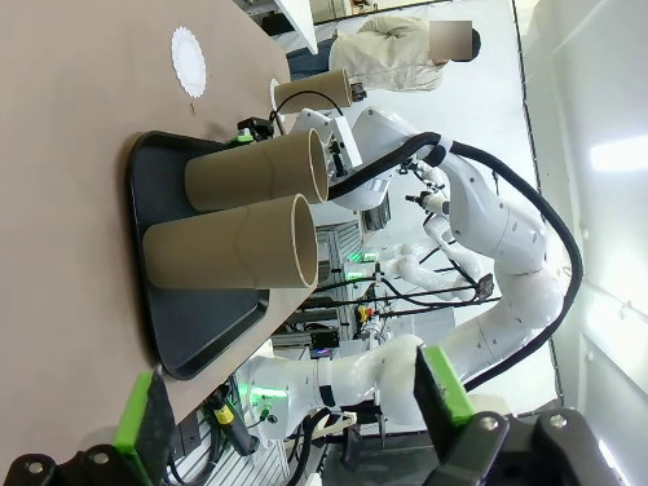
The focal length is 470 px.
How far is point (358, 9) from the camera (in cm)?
384.1
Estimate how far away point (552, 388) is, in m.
3.18
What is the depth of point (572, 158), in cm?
343.4
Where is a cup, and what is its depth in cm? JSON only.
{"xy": [260, 244], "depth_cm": 38.3}
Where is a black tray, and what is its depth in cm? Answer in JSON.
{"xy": [192, 325], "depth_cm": 50.8}
